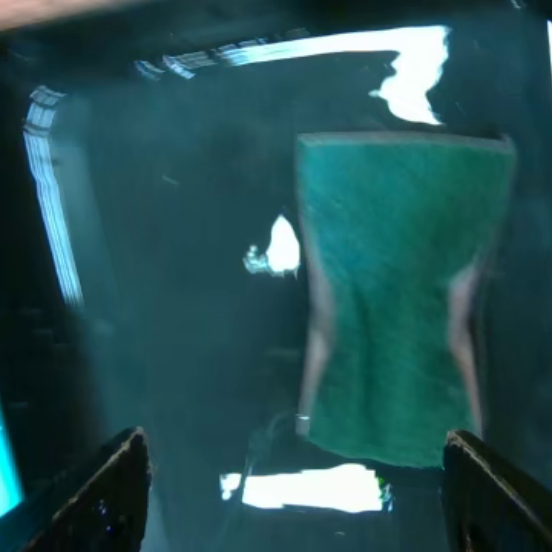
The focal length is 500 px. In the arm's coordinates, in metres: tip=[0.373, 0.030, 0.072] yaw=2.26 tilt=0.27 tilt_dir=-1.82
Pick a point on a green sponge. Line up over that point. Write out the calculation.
Green sponge: at (400, 190)
Going straight down, the gripper lands at: (324, 348)
Error right in the picture ≈ 0.020 m
Error up in the picture ≈ 0.048 m
Picture right, in the arm's axes = (cos(yaw), sin(yaw)) = (cos(2.26), sin(2.26)) = (-0.636, 0.772)
Picture up, in the arm's axes = (-sin(yaw), cos(yaw)) = (-0.772, -0.636)
Move = error right × picture right + error up × picture up = 0.020 × (-0.636, 0.772) + 0.048 × (-0.772, -0.636) = (-0.050, -0.015) m
New position = tip + move = (0.373, 0.030) + (-0.050, -0.015) = (0.323, 0.015) m
Length of the move = √((-0.050)² + (-0.015)²) = 0.052 m
Already lined up (within 0.02 m)? 0.052 ≥ 0.02, so no
